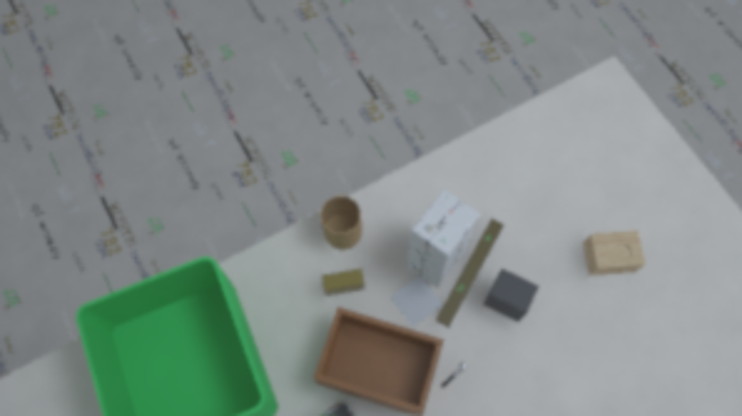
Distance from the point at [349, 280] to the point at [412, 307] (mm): 87
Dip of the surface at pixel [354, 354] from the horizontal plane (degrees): 0
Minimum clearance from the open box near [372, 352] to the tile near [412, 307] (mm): 15
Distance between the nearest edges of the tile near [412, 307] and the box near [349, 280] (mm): 33
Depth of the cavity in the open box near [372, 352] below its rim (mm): 48
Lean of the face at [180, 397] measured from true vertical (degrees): 90
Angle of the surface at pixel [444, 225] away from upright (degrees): 90
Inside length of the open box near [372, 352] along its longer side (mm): 116
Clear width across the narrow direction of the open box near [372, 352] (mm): 74
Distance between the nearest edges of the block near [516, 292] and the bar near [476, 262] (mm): 22
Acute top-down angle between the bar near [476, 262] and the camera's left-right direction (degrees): 60
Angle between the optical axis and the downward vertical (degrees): 21
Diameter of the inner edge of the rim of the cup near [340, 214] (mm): 48
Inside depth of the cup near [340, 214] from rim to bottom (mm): 57
